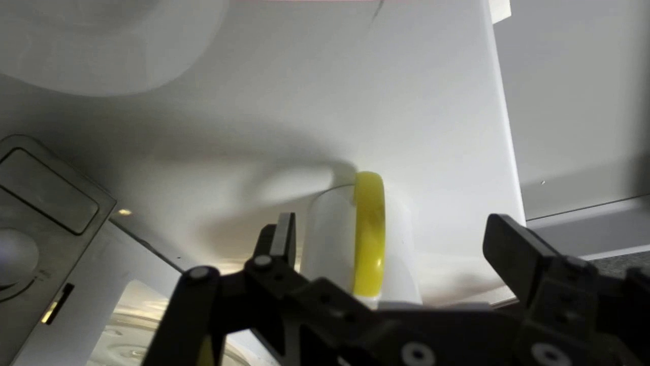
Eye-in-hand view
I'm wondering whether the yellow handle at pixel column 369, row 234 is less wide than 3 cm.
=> yep
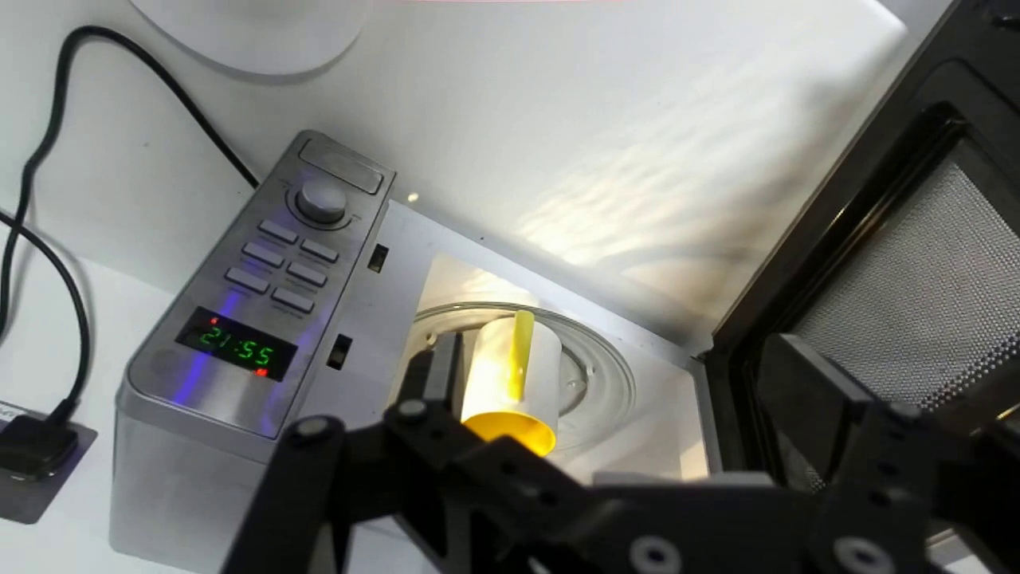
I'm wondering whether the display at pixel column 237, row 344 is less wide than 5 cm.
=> yep
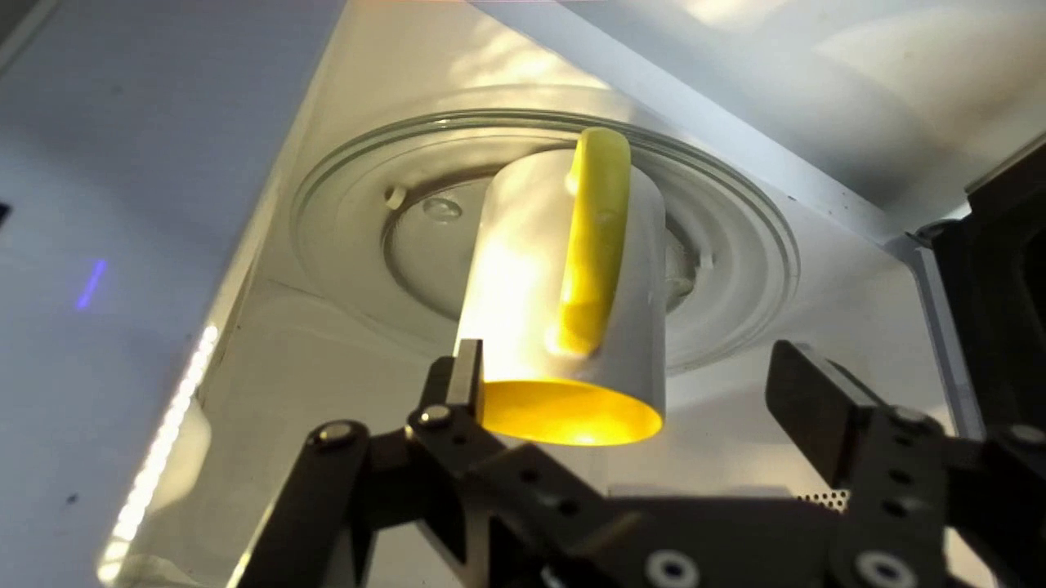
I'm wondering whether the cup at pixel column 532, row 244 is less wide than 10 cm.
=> yep
